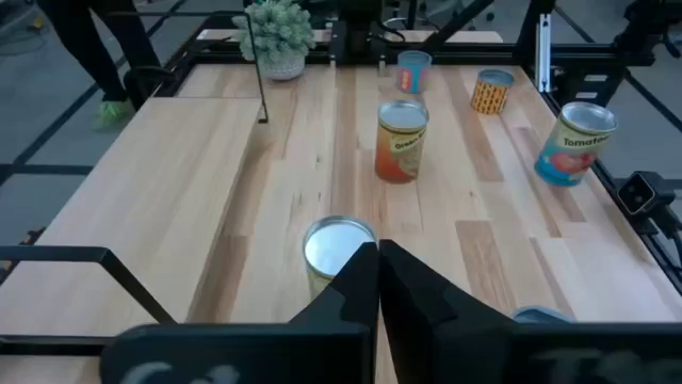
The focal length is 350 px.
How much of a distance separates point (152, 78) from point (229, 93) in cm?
14.8

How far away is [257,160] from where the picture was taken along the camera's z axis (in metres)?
0.537

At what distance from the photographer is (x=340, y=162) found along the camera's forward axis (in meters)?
0.532

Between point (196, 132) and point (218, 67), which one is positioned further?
point (218, 67)

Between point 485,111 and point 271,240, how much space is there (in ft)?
1.464

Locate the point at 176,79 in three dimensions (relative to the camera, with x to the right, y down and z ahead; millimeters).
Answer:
(-334, -231, 681)

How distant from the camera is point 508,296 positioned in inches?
14.93

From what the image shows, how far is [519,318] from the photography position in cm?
28.8

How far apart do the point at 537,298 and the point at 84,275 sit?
479 millimetres

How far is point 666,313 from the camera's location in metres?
0.364

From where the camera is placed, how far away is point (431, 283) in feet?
0.245

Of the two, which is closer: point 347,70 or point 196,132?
point 196,132

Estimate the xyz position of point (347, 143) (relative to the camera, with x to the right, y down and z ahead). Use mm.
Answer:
(6, -86, 566)

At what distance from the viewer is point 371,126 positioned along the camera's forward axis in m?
0.598

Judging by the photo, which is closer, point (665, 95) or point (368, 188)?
point (368, 188)

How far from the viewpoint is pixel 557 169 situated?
0.483 metres

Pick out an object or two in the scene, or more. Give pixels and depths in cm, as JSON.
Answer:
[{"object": "white-topped can", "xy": [340, 248], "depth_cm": 30.9}]

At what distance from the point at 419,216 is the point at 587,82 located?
594mm
